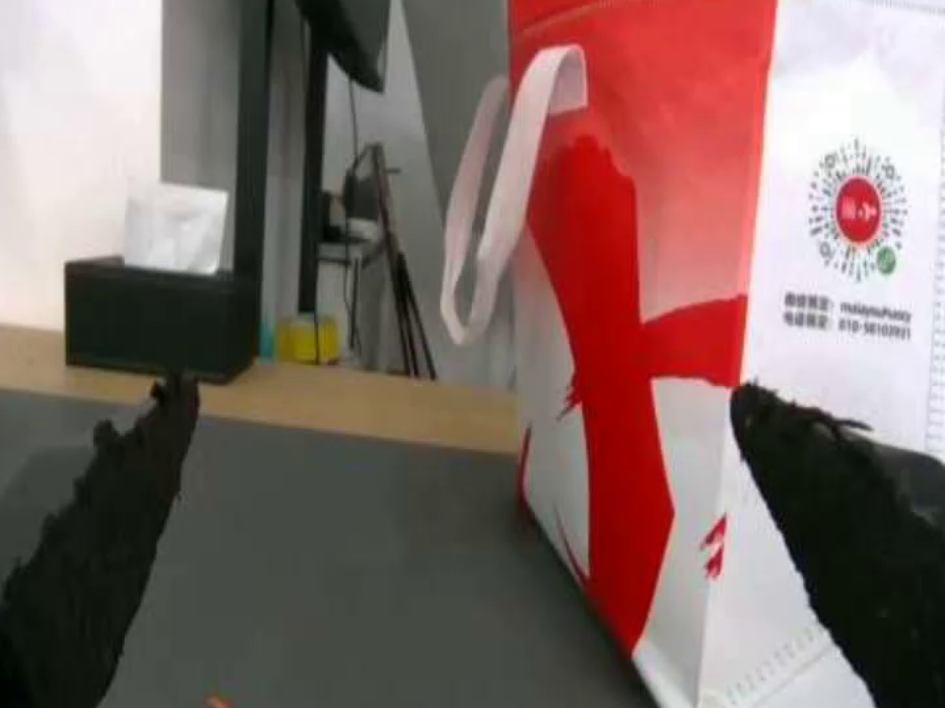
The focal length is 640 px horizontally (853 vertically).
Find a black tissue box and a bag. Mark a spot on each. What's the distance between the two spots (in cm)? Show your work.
Black tissue box: pixel (134, 319), depth ≈ 75.7 cm
Bag: pixel (770, 164), depth ≈ 26.4 cm
Offset in the image plane ≈ 47.9 cm
Depth offset = 75.7 - 26.4 = 49.3 cm
Total distance = √(offset in the image plane² + depth offset²) = √(47.9² + 49.3²) = 68.7 cm
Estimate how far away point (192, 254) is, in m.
0.814
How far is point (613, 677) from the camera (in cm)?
33.9
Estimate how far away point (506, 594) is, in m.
0.405
